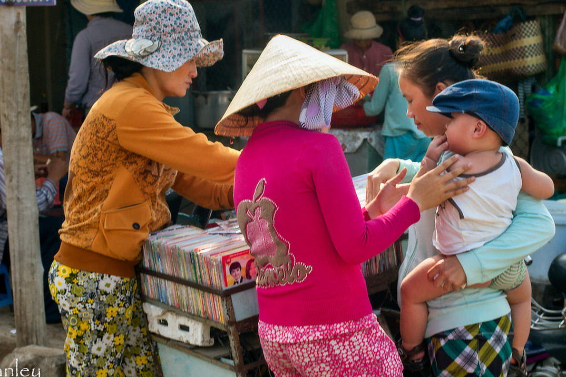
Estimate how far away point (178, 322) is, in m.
2.56
